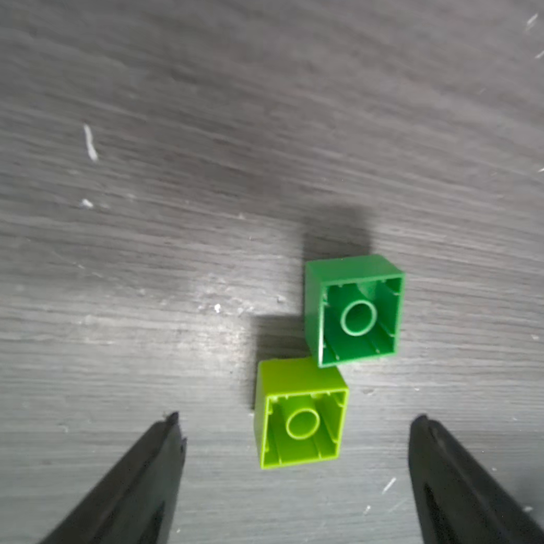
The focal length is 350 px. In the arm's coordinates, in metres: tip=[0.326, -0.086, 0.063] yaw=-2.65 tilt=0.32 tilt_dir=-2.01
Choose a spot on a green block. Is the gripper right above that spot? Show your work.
Green block: at (302, 392)
Going straight down, the gripper lands at: (256, 342)
Gap right in the picture ≈ 0.012 m
Gap up in the picture ≈ -0.007 m
Picture right, in the arm's axes = (cos(yaw), sin(yaw)) = (cos(-2.65), sin(-2.65)) = (-0.882, -0.472)
Picture up, in the arm's axes = (-sin(yaw), cos(yaw)) = (0.472, -0.882)
Move = gap right · picture right + gap up · picture up = 0.012 · (-0.882, -0.472) + (-0.007) · (0.472, -0.882) = (-0.014, 0.001) m
Target = tip + move = (0.326, -0.086) + (-0.014, 0.001) = (0.312, -0.085) m
Length of the move = √((-0.014)² + 0.001²) = 0.014 m
Lined up (within 0.02 m)? 0.014 < 0.02, so yes
